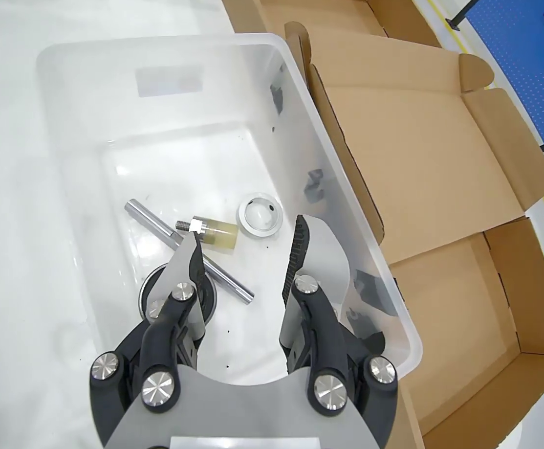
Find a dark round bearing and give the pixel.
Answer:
(147, 286)

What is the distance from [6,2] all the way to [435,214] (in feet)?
1.909

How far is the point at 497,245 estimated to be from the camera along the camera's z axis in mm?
373

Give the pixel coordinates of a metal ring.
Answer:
(260, 214)

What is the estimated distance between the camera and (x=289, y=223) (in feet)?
0.905

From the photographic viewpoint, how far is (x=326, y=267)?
101 millimetres

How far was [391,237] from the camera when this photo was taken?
243 mm

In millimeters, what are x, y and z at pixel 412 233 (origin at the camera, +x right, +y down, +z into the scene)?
(142, 10, 254)

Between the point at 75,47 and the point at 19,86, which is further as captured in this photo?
the point at 19,86

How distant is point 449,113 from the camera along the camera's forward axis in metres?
0.357

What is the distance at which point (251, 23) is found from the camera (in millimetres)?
284

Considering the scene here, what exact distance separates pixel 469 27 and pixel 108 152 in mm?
3218

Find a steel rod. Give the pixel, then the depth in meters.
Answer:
[228, 283], 0.229 meters

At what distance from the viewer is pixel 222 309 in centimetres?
22.6

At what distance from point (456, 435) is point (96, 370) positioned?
375 mm

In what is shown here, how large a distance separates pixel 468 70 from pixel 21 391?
2.180 ft

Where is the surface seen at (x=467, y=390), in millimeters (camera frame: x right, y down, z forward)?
(255, 217, 303)

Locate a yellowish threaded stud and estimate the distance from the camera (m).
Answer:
[211,233], 0.234 m

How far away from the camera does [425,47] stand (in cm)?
35.2

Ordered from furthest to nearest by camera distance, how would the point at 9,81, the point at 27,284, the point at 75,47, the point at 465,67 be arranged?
the point at 465,67, the point at 9,81, the point at 27,284, the point at 75,47

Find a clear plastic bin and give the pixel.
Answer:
(330, 173)

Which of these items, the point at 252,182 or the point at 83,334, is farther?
the point at 252,182
